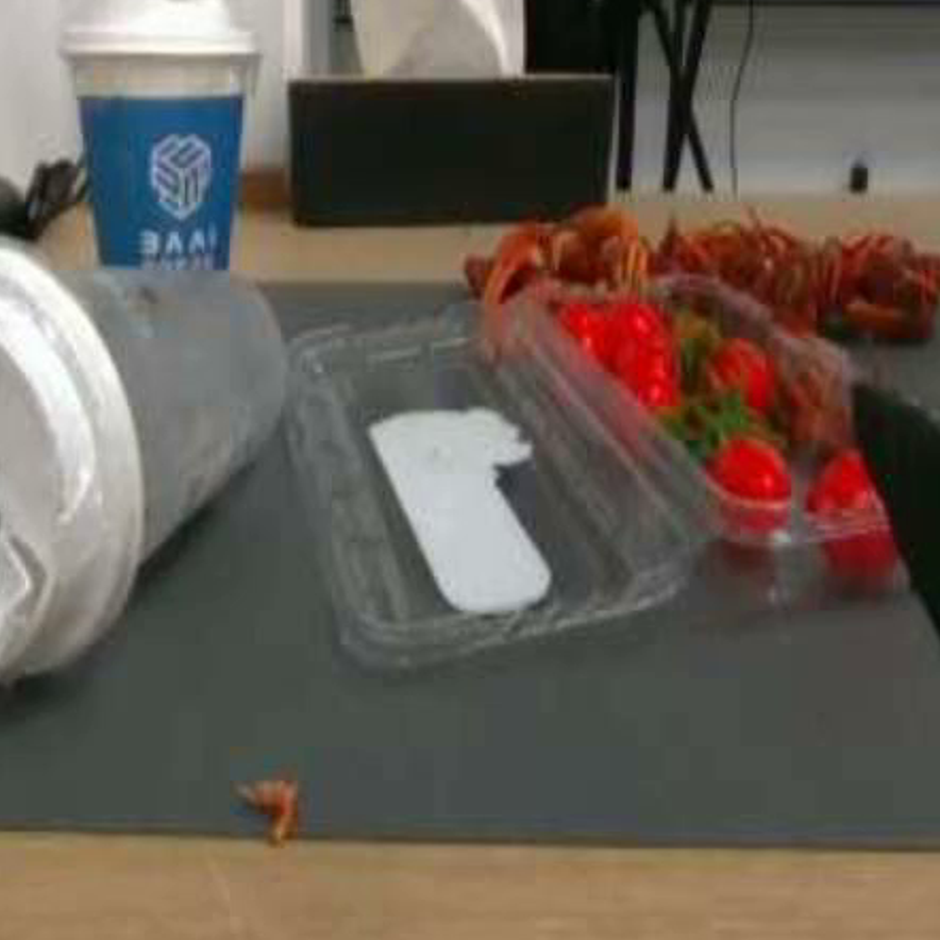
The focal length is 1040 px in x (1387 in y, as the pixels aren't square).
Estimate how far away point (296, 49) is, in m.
0.788
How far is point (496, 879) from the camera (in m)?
0.222
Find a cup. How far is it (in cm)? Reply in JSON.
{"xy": [158, 64], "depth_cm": 43.3}
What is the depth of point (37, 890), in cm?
22.2
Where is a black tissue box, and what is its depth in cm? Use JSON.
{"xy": [383, 149], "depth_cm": 71.7}
